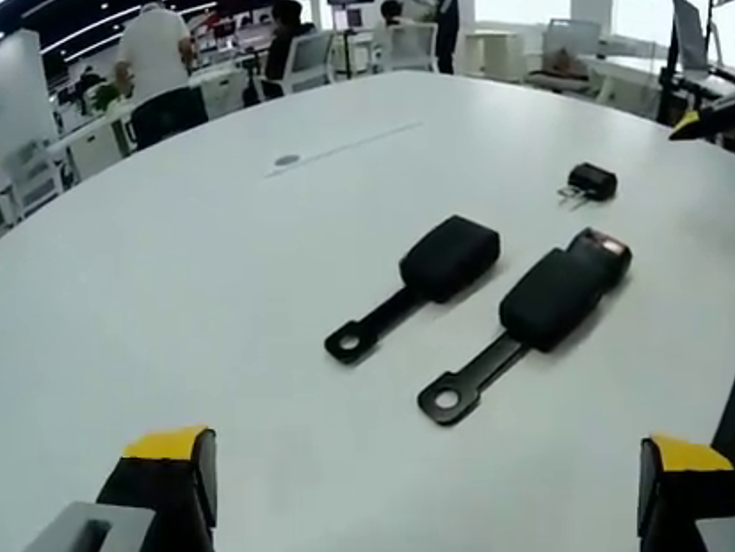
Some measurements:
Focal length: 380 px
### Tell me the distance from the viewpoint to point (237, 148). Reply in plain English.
Depth: 65.0 cm.

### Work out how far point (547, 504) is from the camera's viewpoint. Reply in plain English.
15.2 cm from the camera.

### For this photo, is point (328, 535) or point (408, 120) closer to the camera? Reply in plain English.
I'd say point (328, 535).

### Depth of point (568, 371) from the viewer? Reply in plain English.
21.2 cm or so.

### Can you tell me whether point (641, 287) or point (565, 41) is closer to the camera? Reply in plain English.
Should be point (641, 287).

